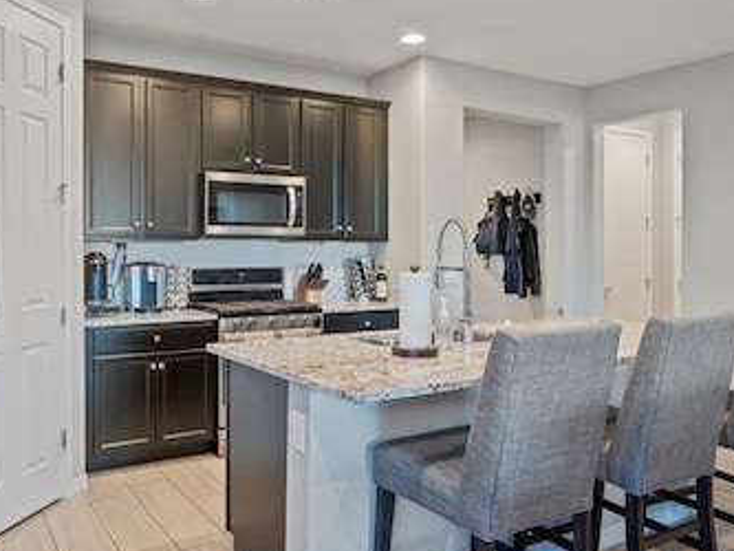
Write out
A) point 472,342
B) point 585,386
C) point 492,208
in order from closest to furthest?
point 585,386 < point 472,342 < point 492,208

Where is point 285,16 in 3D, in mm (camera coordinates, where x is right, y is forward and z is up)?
(-502, 3989, 1576)

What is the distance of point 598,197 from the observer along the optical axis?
5898 mm

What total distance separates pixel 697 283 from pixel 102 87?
4398 millimetres

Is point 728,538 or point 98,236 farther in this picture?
point 98,236

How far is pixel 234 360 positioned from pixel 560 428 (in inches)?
45.1

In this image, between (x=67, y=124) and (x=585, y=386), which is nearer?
(x=585, y=386)

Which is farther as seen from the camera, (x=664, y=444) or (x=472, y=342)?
(x=472, y=342)

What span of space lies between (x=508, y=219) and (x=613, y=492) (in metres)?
3.39

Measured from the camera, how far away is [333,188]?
5.02m

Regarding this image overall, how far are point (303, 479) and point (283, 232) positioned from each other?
275 centimetres

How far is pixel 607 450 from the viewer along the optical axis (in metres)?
2.37

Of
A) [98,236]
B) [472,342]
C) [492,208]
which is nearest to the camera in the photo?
[472,342]

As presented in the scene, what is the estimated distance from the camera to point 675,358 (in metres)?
2.22

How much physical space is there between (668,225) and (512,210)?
187cm

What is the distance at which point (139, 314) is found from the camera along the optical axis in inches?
160

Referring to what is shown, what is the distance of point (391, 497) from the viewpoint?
7.23ft

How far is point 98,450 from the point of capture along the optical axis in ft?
12.3

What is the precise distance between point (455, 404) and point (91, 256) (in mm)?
2678

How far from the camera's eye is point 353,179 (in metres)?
5.12

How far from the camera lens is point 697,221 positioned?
518 cm

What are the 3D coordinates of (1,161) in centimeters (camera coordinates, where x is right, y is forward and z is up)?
(-164, 288, 51)

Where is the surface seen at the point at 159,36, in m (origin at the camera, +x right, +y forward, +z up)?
(-1.39, 4.34, 1.60)
